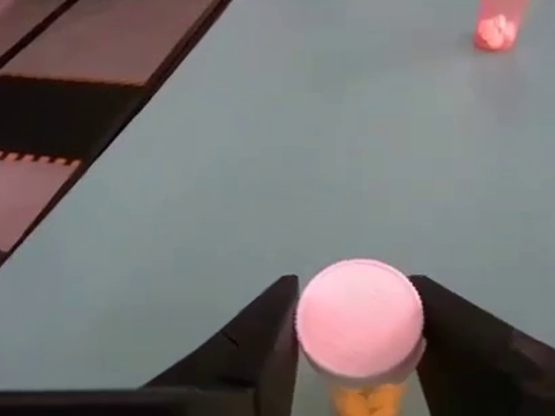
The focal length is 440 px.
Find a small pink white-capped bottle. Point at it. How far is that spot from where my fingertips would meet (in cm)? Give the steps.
Where the fingertips would meet: pixel (363, 301), depth ≈ 10.9 cm
Small pink white-capped bottle: pixel (500, 26), depth ≈ 23.6 cm
Forward = object depth − fingertip depth = 23.6 − 10.9 = 12.7 cm
Right of the fingertips ≈ 8.7 cm
Down from the fingertips ≈ -12.7 cm
Total distance = √(forward² + right² + down²) = √(12.7² + 8.7² + (-12.7)²) = 20.0 cm
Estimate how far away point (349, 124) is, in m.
0.216
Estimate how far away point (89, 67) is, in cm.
170.3
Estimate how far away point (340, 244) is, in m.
0.173
